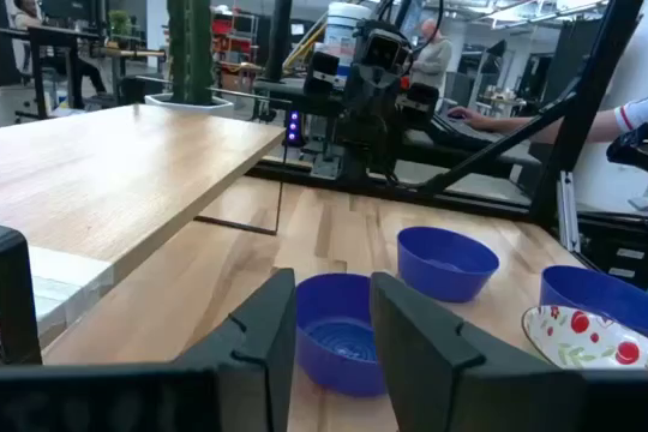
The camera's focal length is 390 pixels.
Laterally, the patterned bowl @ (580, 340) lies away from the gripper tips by 227 mm right.
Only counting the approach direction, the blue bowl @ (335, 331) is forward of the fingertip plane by 204 mm.
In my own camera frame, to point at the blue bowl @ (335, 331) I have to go down.
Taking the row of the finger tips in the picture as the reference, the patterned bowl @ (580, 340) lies below it.
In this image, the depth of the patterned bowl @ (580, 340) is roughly 329 mm.
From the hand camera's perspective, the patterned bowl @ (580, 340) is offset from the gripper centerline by 153 mm down.
